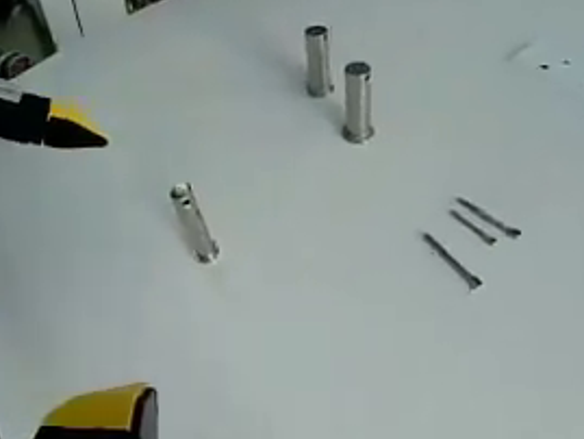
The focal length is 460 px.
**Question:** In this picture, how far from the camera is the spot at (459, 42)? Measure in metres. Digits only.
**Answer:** 0.457

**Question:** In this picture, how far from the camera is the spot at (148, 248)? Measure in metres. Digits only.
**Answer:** 0.325

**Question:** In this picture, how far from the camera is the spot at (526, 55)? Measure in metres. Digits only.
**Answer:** 0.431

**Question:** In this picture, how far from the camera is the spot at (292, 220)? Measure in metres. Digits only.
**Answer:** 0.325

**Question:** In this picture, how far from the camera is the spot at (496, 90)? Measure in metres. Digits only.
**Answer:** 0.397

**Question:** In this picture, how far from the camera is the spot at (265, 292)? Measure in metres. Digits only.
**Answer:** 0.291

